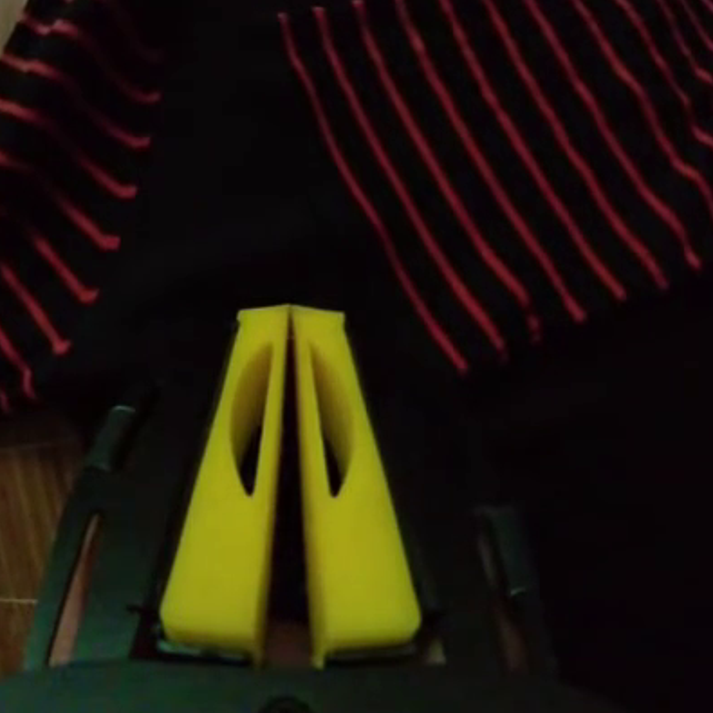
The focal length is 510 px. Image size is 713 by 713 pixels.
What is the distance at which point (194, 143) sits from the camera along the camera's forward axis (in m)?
0.199

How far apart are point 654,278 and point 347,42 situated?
6.68 inches

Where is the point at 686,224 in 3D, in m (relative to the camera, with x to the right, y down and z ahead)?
(0.152, -0.057, 0.202)

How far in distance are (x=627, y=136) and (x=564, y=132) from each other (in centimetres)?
3.3

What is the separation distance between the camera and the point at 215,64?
0.194 metres

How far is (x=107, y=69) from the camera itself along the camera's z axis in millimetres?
185

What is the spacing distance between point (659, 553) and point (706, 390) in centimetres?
7.8

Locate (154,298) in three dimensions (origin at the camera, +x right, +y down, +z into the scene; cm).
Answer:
(-8.2, -2.3, 19.6)

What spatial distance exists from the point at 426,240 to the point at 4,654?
0.303 m

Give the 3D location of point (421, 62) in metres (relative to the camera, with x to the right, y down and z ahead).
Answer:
(0.032, -0.127, 0.200)

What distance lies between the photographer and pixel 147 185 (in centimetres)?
20.0

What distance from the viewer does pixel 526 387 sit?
0.207m

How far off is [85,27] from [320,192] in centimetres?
13.1

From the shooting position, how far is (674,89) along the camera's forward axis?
8.04 inches

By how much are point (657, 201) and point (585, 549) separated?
0.514 feet

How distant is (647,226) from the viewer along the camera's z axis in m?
0.203

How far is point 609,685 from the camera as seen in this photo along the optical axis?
8.30 inches

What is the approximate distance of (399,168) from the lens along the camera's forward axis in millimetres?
201
